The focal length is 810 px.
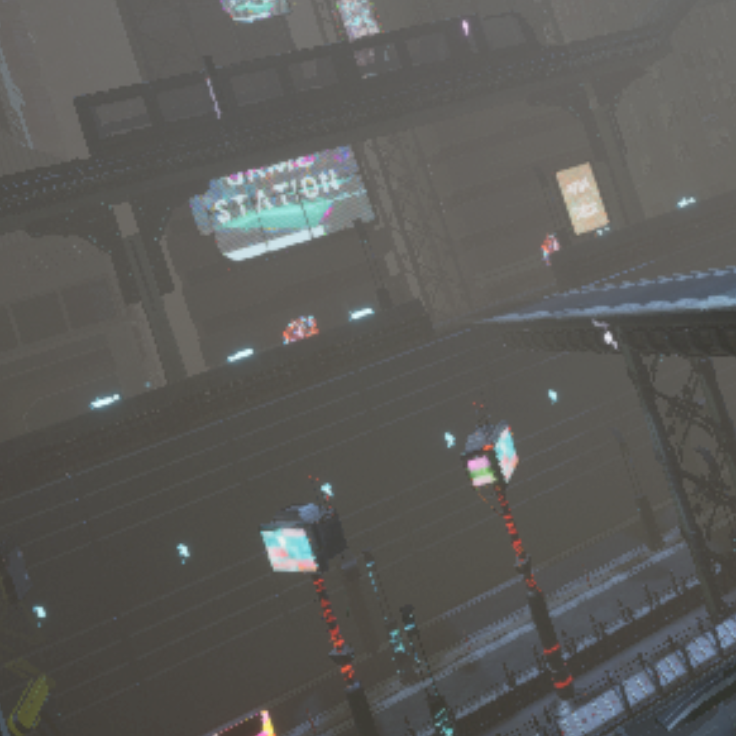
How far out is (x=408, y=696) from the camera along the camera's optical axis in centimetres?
3413

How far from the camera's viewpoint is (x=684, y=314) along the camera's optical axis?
2185 centimetres

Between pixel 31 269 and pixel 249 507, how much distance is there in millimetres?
24720

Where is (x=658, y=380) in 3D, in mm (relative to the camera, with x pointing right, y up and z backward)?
(15455, -702, -41539)

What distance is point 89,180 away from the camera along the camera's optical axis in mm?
37742

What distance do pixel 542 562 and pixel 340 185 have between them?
955 inches

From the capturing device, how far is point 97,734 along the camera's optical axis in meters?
38.4

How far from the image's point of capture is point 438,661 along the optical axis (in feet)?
117

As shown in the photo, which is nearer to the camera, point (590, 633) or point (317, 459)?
point (590, 633)

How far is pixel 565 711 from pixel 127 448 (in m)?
21.0

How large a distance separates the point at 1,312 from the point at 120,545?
20126 millimetres

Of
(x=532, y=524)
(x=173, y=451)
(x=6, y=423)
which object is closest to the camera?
(x=173, y=451)

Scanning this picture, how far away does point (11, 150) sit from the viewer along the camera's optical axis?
5091cm

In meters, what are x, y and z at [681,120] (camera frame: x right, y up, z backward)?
(22.57, 17.78, -53.50)

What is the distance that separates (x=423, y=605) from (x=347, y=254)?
2038 centimetres

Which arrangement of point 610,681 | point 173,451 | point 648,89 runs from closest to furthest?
point 610,681, point 173,451, point 648,89

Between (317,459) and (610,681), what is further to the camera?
(317,459)

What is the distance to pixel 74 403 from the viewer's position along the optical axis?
52077 millimetres

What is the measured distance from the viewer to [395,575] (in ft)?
130

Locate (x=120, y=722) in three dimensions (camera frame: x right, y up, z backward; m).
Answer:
(-9.27, -13.68, -38.49)

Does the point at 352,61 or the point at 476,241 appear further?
the point at 476,241

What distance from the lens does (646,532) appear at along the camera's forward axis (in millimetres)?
36826

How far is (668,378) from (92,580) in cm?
2791
